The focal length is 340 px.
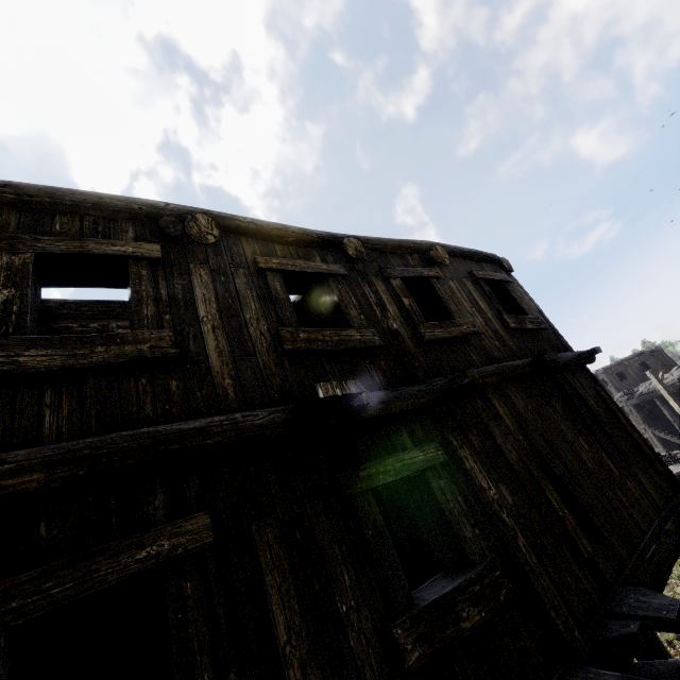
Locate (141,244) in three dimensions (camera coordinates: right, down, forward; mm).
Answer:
(-2048, -983, 3514)

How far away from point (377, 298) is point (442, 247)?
2719mm

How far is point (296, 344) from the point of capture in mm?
3674

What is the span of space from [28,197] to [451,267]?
20.2ft

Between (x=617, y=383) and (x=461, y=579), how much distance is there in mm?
44694

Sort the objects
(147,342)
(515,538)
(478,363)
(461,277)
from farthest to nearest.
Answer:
(461,277) → (478,363) → (515,538) → (147,342)

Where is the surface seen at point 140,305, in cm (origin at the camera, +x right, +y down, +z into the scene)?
(-184, -32, 314)

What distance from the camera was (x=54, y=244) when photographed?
3.09 m

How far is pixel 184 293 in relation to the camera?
11.5 feet

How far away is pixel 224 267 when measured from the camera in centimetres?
399

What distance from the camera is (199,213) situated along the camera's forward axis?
4207mm

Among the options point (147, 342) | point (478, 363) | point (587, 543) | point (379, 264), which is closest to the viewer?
point (147, 342)

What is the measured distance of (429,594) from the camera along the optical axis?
2.87 metres

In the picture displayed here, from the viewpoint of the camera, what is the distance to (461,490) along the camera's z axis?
359 cm

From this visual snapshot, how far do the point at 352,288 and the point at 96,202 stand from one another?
3112 millimetres

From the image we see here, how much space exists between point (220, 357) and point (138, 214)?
1.99m

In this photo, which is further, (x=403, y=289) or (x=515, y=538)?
(x=403, y=289)

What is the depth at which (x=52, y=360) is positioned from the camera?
2.50 metres

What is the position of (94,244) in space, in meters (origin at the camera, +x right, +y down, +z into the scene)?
(-2.36, -0.91, 3.26)

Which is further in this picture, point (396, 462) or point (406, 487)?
point (406, 487)

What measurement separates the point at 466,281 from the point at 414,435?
154 inches

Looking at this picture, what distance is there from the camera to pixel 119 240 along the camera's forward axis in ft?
11.2
